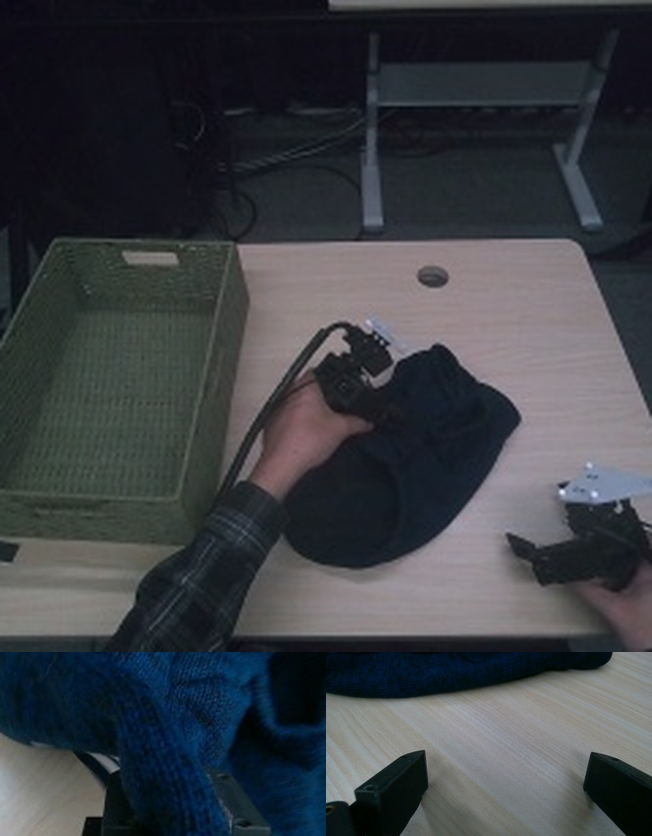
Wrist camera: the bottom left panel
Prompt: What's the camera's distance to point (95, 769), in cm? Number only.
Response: 15.1

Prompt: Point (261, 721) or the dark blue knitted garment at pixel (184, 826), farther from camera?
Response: point (261, 721)

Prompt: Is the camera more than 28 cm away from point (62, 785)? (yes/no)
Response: No.

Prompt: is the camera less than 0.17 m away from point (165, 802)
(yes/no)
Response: Yes.

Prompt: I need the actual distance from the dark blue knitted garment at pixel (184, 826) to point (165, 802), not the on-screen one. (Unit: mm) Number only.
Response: 6

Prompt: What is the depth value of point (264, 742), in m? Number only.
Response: 0.169

